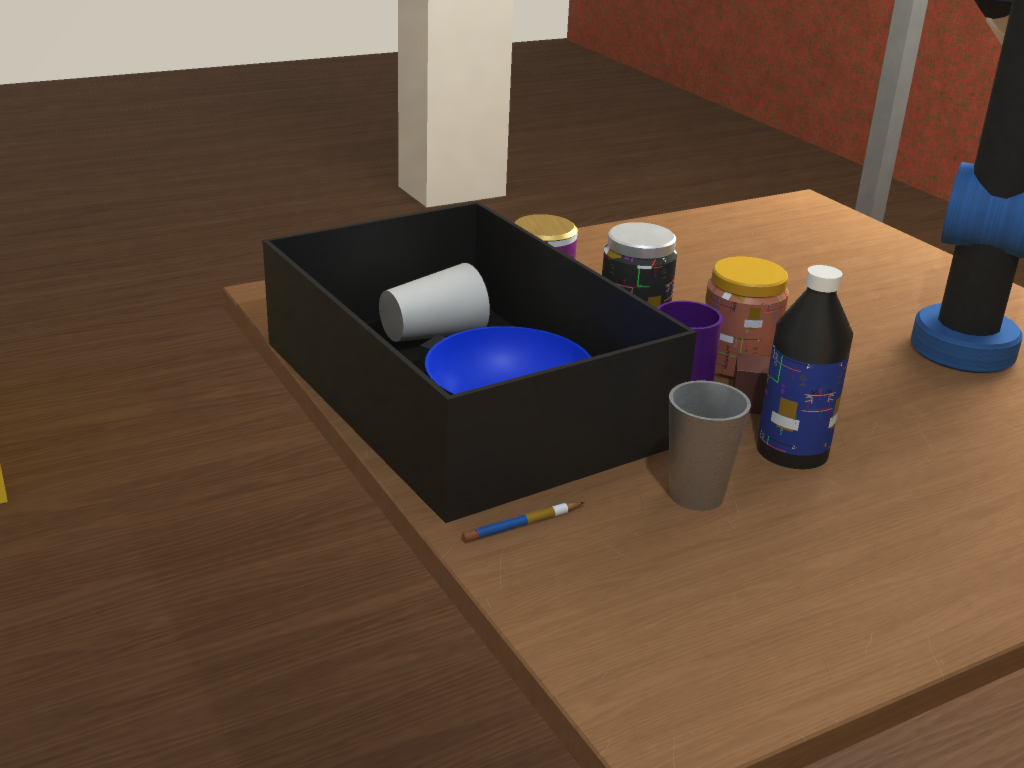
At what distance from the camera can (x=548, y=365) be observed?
119.9 centimetres

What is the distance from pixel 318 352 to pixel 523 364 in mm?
208

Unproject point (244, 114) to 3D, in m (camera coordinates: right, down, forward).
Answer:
(-1.073, -1.082, 4.735)

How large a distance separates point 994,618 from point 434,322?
61.3 centimetres

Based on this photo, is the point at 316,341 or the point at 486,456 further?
the point at 316,341

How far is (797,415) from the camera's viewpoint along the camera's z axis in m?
1.069

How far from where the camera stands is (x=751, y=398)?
3.855 feet

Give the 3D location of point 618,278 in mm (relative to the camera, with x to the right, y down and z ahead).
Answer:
(110, -109, 1220)

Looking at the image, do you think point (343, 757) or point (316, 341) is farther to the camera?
point (343, 757)

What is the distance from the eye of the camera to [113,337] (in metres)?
2.973

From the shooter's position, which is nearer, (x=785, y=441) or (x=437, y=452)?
(x=437, y=452)

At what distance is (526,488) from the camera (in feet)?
3.384

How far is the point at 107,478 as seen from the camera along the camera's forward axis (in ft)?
7.936

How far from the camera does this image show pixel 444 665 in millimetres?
1974

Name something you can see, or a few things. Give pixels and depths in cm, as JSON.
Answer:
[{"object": "cup", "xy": [704, 441], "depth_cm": 98.6}]

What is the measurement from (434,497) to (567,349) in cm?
25.7

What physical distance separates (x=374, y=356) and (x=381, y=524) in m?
1.320

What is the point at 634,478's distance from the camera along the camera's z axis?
1.069 metres
